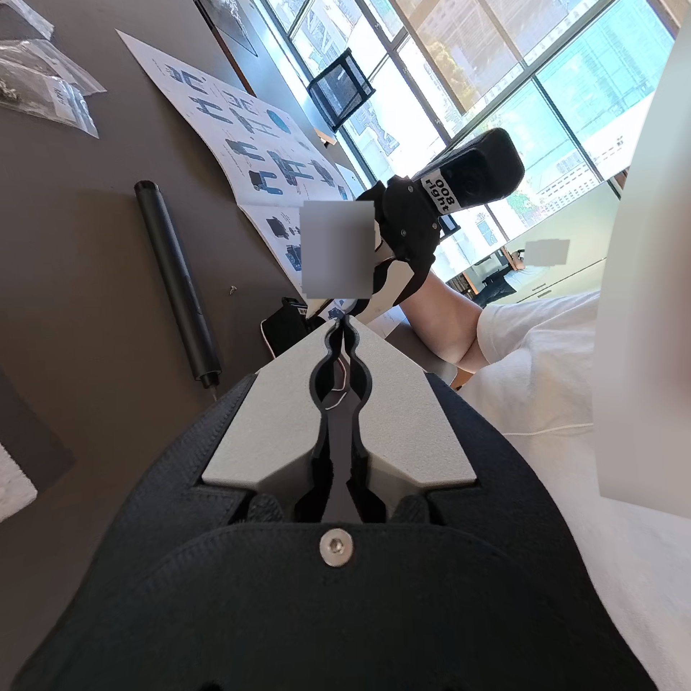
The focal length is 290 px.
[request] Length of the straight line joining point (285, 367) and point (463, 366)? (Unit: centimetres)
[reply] Roughly 45.2 cm.
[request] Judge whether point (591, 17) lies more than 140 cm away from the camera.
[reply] yes
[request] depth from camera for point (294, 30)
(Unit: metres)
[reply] Somewhere near 3.525 m.
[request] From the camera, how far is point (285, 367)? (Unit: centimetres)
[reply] Looks like 9.9 cm.
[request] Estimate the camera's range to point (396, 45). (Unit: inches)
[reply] 119.4 in.
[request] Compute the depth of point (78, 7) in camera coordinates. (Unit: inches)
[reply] Roughly 10.4 in.
